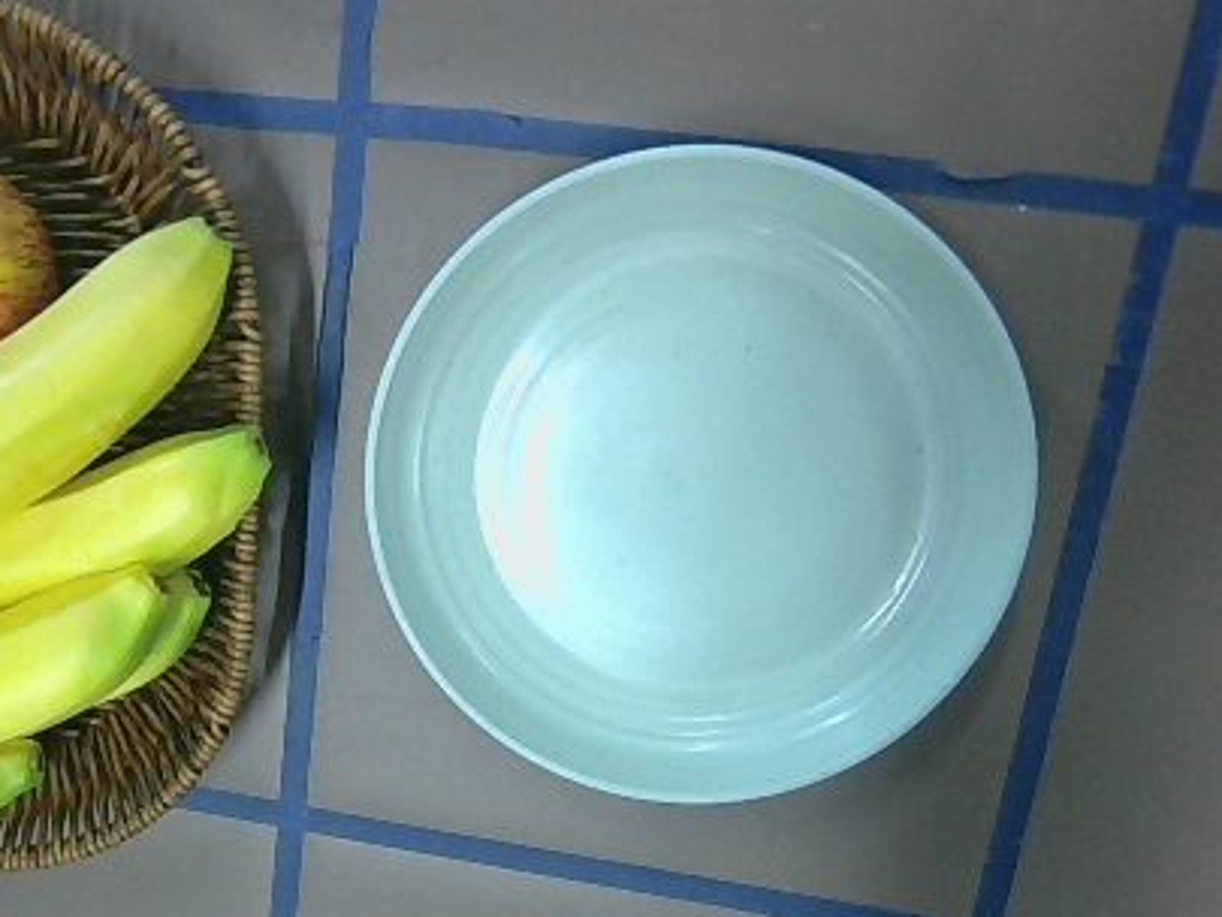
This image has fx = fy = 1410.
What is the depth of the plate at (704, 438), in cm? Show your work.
True size ≈ 19.6 cm
Opposite edges: (366, 473), (1036, 473)
Size in pixels = 1036 - 366 = 670 px
Distance from the camera = focal length · true size / size in pixels = 1410 · 19.6 / 670 = 41.2 cm
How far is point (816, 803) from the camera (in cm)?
46.4
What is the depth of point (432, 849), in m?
0.492
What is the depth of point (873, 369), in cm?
41.5
